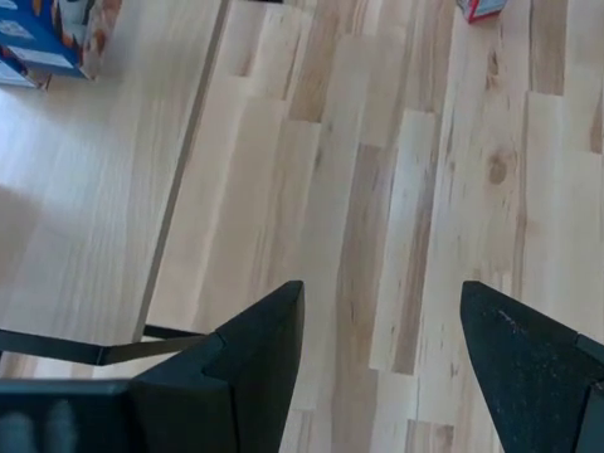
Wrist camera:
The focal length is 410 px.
Which ways, and how much each, should the gripper shift so its fingertips land on the blue box near 53,32? Round it.
Left by 19 cm, then up by 8 cm, then forward by 17 cm.

